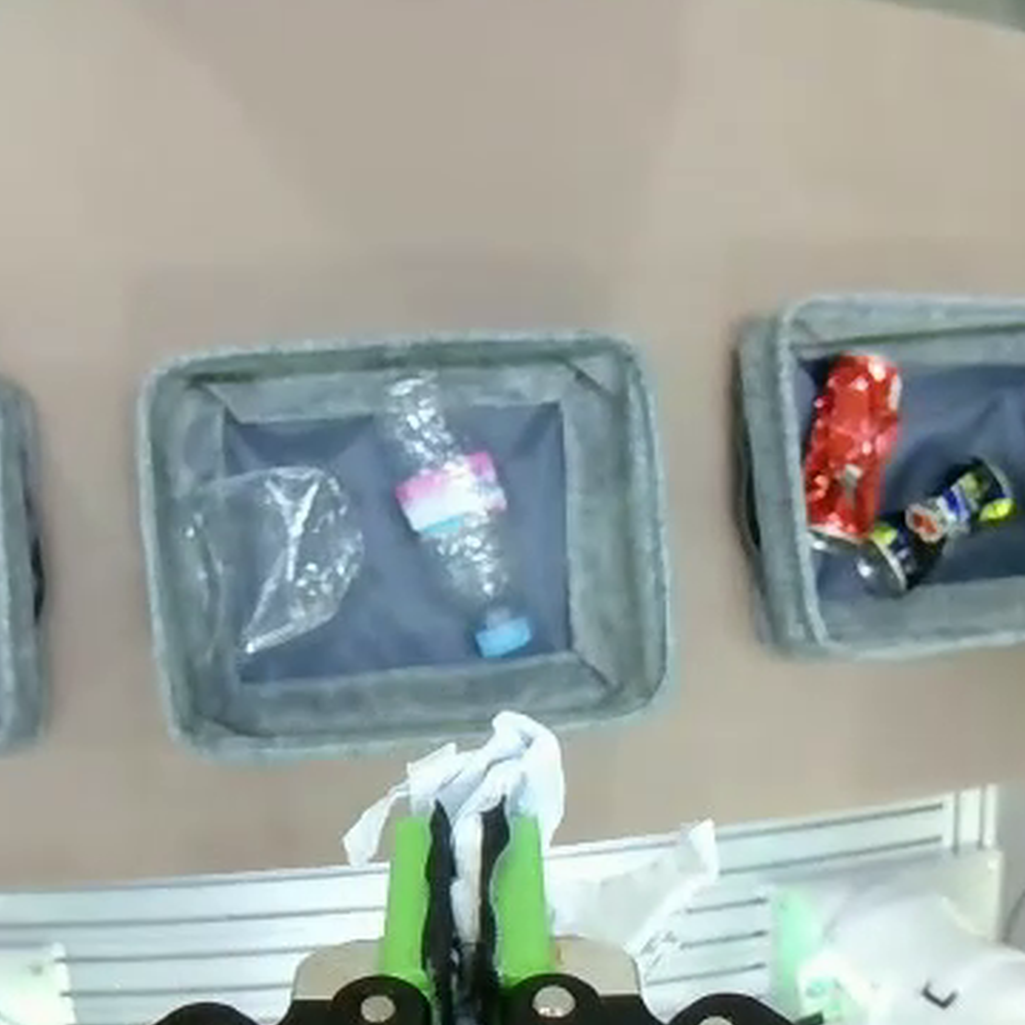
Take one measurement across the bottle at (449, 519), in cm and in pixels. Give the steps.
Actual span ≈ 5.5 cm
Endpoints: (416, 534), (505, 496)
Span in the image = √((505 - 416)² + (534 - 496)²) = 97 px
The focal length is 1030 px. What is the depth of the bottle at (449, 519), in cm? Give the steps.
Distance from the camera = focal length × actual span / span in the image = 1030 × 5.5 / 97 = 58.4 cm
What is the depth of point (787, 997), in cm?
81.0
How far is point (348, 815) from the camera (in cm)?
63.7
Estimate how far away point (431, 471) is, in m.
0.579
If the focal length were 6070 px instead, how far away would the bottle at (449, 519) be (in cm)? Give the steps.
Distance from the camera = focal length × actual span / span in the image = 6070 × 5.5 / 97 = 344.2 cm
